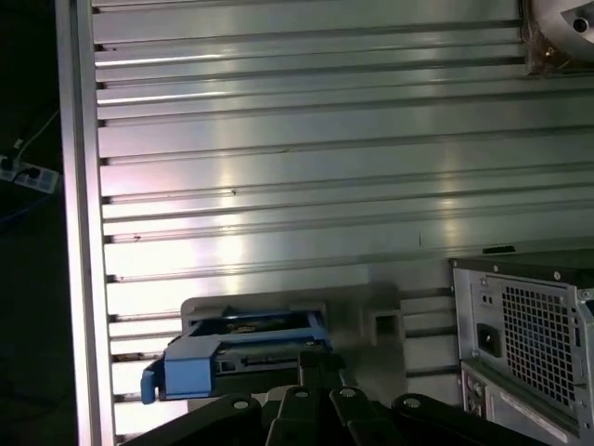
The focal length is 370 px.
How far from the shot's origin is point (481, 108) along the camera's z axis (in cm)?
38.3

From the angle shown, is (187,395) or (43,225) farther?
(43,225)

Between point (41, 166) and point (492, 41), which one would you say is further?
point (41, 166)

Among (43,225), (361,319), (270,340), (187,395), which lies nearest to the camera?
(187,395)

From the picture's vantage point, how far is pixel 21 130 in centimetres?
118.6

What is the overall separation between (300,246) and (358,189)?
0.084 meters

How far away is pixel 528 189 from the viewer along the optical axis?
15.01 inches

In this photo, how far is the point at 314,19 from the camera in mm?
382

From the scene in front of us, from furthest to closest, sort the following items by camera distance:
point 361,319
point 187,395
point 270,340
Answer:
point 361,319 → point 270,340 → point 187,395

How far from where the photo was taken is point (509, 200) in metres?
0.380

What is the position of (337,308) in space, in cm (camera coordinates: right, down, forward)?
(4.2, 7.9, 36.7)

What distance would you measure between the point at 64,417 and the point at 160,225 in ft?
3.824

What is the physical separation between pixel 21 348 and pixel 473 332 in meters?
1.344

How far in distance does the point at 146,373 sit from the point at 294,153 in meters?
0.247

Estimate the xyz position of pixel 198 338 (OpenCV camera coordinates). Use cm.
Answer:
(-6.9, 7.8, 26.1)

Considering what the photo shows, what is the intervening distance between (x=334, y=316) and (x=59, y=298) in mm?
1136

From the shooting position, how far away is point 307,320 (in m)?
0.311

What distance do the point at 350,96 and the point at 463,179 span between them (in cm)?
14.6

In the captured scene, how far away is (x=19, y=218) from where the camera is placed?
45.93 inches

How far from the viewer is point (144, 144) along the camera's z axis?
0.375 m

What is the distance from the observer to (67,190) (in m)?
0.368

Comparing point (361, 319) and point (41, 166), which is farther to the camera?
point (41, 166)

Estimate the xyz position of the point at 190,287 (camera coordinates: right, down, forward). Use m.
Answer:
(-0.105, 0.059, 0.370)
